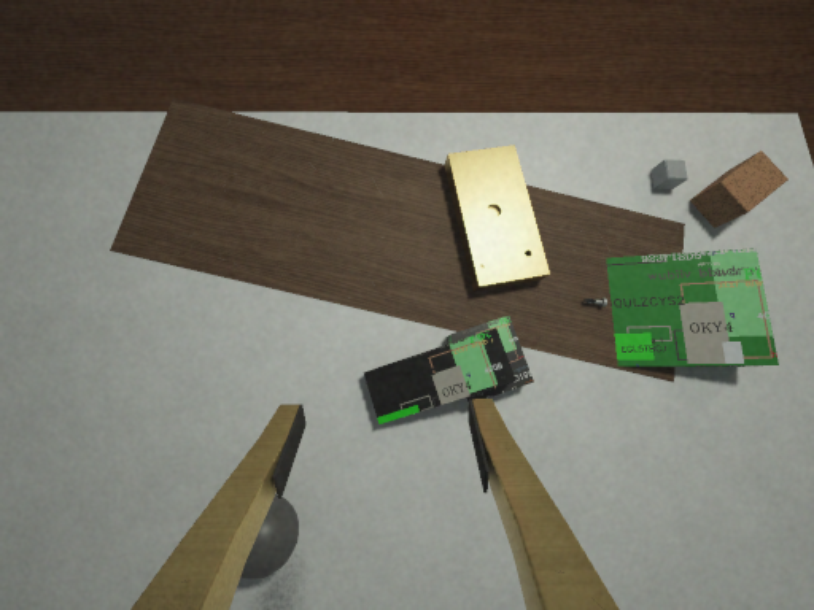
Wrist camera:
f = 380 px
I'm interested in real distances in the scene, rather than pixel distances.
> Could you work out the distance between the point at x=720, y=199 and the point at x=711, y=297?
125 mm
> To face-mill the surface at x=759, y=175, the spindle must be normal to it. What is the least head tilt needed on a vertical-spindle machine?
0 degrees
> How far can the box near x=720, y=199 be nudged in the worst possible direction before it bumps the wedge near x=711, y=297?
43 mm
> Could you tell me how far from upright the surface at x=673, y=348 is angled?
73 degrees
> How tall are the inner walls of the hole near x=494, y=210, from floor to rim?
7 mm
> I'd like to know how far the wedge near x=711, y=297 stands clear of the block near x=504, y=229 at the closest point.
83 mm
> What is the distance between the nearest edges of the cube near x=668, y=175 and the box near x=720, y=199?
25 mm
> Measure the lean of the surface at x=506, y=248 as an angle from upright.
90 degrees
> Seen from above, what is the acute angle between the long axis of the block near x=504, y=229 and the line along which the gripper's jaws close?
81 degrees
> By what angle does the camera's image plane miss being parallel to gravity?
78 degrees
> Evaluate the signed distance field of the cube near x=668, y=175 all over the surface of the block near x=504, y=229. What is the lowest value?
178 mm
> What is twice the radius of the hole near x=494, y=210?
17 mm
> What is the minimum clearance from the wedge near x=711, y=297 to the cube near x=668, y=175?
95 mm
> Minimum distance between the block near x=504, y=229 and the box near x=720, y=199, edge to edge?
221 mm
